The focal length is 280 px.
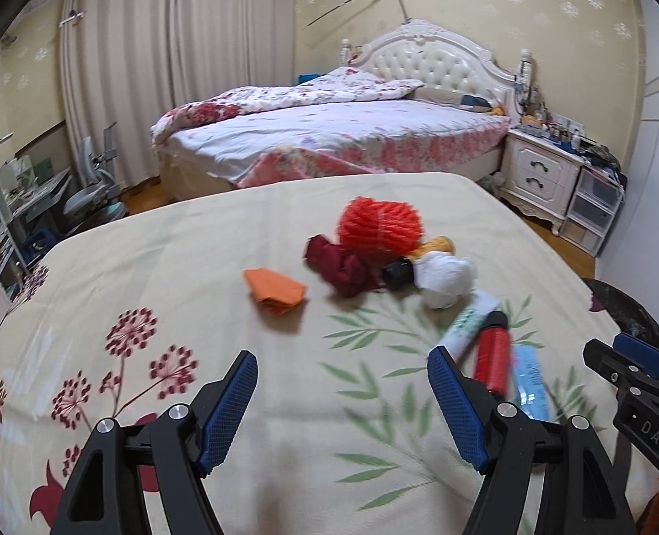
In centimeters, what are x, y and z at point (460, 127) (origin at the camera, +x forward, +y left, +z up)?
(103.4, -56.8, 63.2)

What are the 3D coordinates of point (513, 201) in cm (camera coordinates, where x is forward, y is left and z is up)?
(155.5, -122.4, 46.5)

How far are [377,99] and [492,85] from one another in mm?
940

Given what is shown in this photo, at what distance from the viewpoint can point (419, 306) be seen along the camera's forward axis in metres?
0.203

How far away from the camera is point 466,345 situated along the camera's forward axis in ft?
0.524

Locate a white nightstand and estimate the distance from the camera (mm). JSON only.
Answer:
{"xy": [539, 177], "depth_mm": 1333}

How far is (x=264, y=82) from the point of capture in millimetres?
2531

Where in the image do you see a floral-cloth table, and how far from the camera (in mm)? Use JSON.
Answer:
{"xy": [155, 259], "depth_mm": 268}

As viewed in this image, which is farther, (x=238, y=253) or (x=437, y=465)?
(x=238, y=253)

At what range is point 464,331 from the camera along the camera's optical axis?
165mm

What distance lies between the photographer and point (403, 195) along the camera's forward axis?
1.142ft

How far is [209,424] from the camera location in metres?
0.068

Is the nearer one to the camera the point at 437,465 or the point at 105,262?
the point at 437,465

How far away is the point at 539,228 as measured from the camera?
1459 millimetres

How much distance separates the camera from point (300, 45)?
251.1 centimetres

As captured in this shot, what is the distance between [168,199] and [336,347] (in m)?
2.290

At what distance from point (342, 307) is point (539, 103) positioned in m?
2.248

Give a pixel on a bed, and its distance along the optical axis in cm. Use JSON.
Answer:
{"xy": [338, 131], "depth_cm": 70.9}

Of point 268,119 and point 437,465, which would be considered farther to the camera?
point 268,119

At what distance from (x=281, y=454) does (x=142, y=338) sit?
0.146 metres
